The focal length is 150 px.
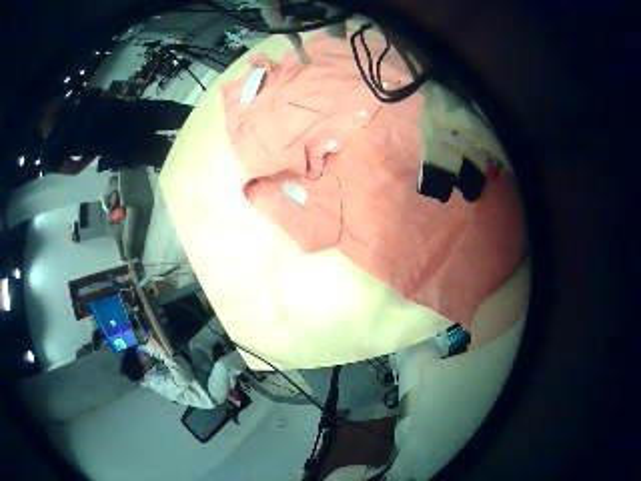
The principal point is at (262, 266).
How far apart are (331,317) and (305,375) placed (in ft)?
1.32

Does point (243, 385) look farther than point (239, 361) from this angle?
Yes

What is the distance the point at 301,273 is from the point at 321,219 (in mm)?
96

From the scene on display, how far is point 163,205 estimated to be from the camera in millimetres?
1976

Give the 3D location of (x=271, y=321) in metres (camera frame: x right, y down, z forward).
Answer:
(0.020, 0.120, 0.313)

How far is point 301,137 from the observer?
0.17 meters

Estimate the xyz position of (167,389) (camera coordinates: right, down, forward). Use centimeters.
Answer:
(-70.8, 92.1, 78.4)

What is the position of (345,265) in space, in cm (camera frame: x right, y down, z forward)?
(12.4, -0.2, 20.6)

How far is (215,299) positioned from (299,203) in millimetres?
334

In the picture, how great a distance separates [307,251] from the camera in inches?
8.35

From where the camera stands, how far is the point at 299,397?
130.5cm

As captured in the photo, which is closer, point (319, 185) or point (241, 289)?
point (319, 185)

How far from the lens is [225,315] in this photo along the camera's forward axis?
0.40 meters

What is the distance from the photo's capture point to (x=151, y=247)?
2.67 metres

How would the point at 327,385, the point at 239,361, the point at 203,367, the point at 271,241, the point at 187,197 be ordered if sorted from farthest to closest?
the point at 203,367
the point at 239,361
the point at 327,385
the point at 187,197
the point at 271,241

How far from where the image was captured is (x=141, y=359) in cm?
83.0

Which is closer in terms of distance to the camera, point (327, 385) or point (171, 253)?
point (327, 385)

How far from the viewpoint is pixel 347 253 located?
18.2cm

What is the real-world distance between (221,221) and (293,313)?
24.9 centimetres

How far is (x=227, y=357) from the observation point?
1007 millimetres

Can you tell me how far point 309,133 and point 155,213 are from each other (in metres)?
2.95

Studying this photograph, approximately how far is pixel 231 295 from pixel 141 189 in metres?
3.05

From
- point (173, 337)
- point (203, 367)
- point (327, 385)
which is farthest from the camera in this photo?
point (173, 337)
